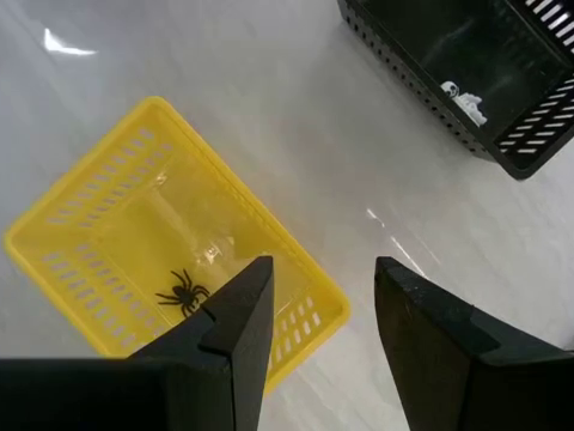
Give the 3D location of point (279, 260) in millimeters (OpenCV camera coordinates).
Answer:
(-5, 28, 249)

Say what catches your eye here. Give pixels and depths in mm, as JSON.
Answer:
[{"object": "black basket", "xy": [501, 73], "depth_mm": 244}, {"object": "yellow basket", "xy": [154, 240], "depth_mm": 253}]

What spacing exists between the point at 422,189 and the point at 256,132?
4.49 inches

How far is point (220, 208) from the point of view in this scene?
0.251 meters

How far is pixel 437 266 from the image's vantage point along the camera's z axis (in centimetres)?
25.1

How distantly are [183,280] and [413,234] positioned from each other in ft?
0.496

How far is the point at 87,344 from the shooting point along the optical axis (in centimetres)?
25.8

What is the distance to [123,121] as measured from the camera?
0.654 feet

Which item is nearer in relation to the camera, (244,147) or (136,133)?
(136,133)

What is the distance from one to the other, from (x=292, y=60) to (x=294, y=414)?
231mm

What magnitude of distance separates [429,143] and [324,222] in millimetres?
85

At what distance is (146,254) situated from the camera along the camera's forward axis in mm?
253

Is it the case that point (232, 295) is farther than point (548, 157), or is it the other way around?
point (548, 157)

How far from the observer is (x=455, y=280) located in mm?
251

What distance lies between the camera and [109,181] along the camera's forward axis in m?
0.224

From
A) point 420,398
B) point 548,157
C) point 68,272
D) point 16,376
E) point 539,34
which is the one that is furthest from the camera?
point 539,34

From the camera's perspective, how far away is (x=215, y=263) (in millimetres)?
252

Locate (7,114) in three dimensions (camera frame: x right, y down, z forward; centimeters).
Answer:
(-18.4, -6.7, 25.8)
